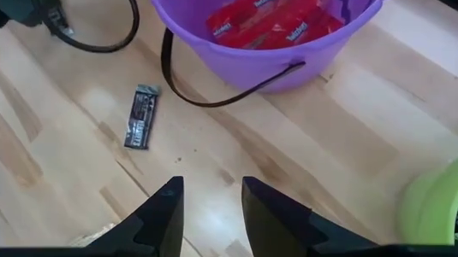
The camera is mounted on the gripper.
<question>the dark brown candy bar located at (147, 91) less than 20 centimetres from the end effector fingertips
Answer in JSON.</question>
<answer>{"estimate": false}</answer>
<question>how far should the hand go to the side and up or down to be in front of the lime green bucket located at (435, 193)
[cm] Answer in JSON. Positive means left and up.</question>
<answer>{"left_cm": -14.4, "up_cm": -3.5}</answer>
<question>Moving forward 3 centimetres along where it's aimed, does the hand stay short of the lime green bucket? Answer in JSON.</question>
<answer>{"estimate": true}</answer>
